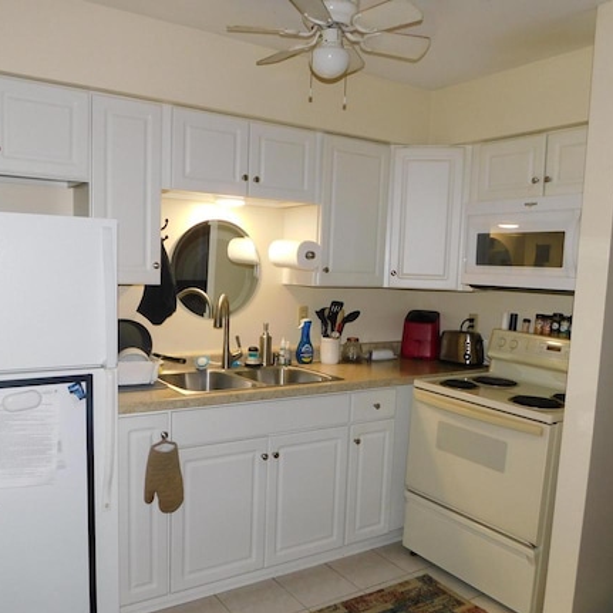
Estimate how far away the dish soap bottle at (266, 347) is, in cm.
318.4
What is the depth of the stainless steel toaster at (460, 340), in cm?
341.2
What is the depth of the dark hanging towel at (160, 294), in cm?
288.3
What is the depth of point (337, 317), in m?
3.482
